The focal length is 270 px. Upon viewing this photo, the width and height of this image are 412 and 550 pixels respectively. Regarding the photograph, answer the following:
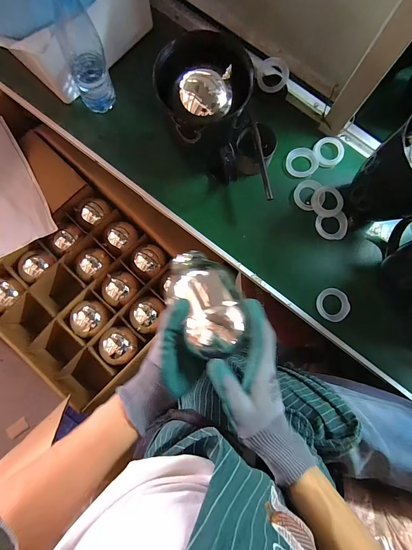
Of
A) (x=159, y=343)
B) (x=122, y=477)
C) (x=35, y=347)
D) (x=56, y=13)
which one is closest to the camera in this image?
(x=122, y=477)

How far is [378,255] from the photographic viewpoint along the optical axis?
20.97 inches

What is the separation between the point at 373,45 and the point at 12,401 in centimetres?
168.0

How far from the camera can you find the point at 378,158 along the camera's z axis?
442 mm

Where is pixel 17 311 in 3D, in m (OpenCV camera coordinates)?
(-0.503, 0.098, 0.733)

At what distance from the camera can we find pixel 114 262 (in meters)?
0.751

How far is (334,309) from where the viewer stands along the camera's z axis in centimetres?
51.4

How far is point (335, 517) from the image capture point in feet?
0.915

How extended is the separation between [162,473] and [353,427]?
0.274 meters

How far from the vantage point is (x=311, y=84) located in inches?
20.62

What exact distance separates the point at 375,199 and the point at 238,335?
349 mm

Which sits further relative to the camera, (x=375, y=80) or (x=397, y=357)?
(x=397, y=357)

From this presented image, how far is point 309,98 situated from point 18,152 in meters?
0.738

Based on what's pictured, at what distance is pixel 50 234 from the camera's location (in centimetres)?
74.0

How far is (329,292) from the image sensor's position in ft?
1.691

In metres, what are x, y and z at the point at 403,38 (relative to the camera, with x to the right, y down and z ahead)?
(0.253, -0.302, 0.351)

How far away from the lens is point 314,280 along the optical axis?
20.60 inches

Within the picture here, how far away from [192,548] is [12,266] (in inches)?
32.04

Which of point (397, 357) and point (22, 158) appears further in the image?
point (22, 158)

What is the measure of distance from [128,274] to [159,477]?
560mm

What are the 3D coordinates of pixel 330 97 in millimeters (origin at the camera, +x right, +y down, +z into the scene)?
(233, -333, 513)

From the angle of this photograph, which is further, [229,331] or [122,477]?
[229,331]

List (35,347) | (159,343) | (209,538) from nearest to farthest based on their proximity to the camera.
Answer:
1. (209,538)
2. (159,343)
3. (35,347)
